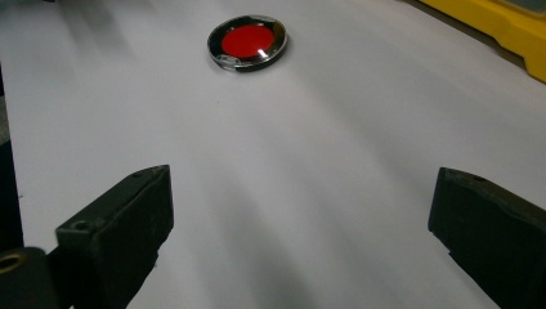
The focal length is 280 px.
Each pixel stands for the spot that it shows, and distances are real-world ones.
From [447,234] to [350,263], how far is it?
54 millimetres

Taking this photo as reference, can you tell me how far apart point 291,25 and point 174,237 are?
187 millimetres

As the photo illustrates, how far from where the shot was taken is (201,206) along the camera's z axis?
15.1 cm

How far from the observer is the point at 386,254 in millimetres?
129

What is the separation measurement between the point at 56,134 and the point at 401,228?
0.736ft

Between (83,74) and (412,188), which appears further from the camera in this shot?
(83,74)

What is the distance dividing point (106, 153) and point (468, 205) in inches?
7.46

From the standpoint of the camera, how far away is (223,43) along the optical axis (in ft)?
0.71

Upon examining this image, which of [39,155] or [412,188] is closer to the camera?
[412,188]

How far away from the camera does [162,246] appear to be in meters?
0.14

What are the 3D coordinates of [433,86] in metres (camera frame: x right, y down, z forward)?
(0.105, -0.045, 0.181)

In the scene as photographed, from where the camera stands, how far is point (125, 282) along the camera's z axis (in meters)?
0.07

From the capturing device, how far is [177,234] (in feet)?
0.47

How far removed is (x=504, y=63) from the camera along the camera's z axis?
0.613 feet

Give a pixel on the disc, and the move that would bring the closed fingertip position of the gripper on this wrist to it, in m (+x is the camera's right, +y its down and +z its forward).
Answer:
[247, 43], offset (-0.027, -0.093, 0.099)

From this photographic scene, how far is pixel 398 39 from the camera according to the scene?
0.21 m

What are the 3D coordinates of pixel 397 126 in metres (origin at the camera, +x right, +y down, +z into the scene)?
(0.075, -0.017, 0.166)

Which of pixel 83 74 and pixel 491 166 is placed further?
pixel 83 74
